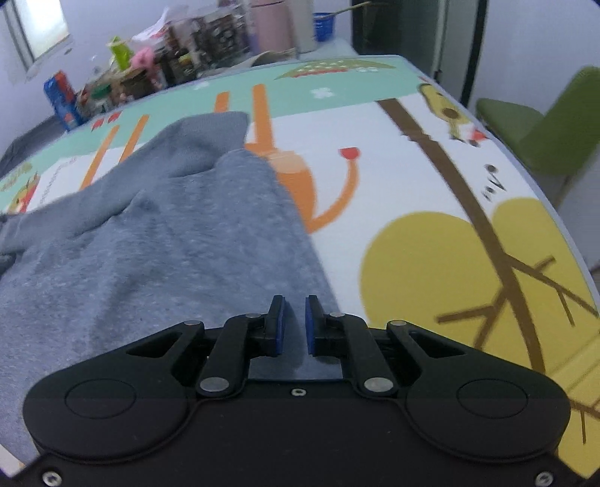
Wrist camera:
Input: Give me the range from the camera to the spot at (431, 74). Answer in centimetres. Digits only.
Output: 142.8
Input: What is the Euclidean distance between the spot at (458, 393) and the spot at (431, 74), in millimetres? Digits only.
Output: 1937
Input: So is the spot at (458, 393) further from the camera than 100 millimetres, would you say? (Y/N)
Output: N
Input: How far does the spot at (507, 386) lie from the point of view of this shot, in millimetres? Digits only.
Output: 46
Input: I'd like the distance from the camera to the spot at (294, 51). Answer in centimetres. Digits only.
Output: 47.3
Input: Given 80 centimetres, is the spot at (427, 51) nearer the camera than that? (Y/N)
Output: N
